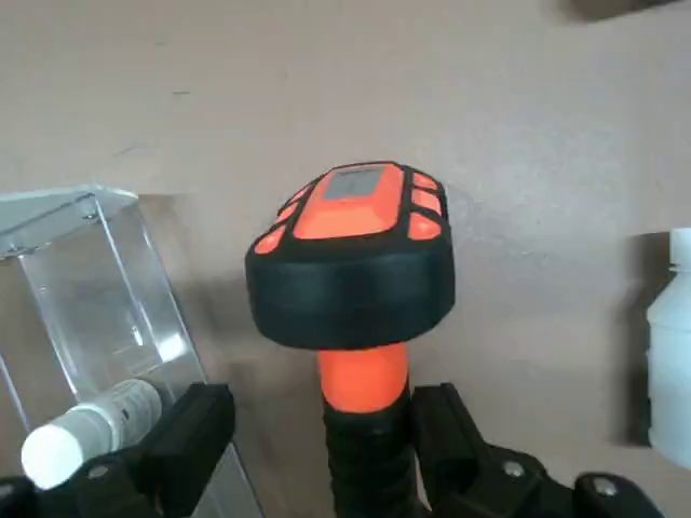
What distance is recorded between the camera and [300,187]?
0.212 metres

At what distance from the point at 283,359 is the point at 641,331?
0.178 metres

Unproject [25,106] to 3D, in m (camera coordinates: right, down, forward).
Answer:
(-0.175, -0.085, 0.224)

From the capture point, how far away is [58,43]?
0.724 ft

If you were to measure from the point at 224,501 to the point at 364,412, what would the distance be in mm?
155

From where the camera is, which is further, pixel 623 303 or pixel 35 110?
pixel 35 110

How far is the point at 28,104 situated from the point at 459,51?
0.229 metres

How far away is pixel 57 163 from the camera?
0.735 ft

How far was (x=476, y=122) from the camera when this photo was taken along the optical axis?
203 millimetres

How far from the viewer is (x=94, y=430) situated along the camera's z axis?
17.7 centimetres

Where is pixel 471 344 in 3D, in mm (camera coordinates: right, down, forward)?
(61, 41, 208)

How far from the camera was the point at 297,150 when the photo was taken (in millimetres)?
212

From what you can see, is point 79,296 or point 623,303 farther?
point 79,296

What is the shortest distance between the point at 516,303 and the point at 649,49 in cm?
13.4

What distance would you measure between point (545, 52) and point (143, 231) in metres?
0.222

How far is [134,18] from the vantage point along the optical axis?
0.216 meters

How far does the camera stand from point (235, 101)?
21.4 centimetres

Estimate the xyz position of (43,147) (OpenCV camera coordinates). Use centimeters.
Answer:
(-16.5, -6.3, 22.4)

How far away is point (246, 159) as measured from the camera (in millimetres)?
215

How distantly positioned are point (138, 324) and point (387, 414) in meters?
0.163

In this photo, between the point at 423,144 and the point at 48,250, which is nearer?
the point at 423,144
